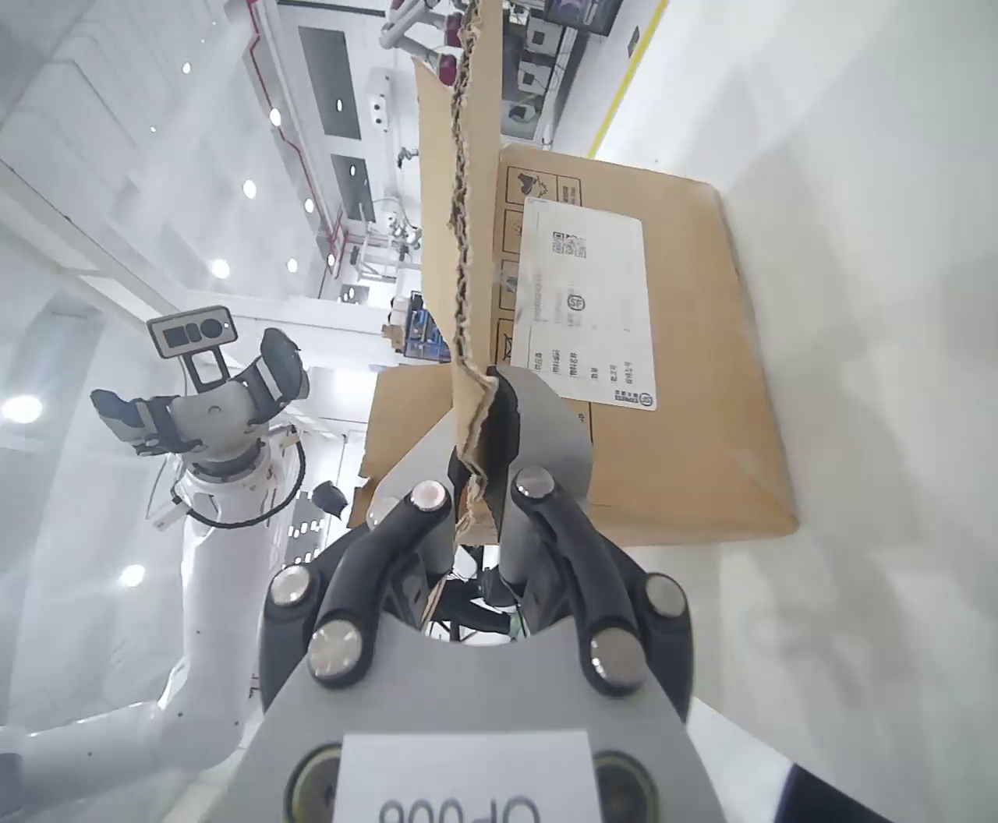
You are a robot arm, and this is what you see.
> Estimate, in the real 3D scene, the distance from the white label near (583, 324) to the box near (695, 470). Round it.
0.09 metres
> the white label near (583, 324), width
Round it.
0.07 metres
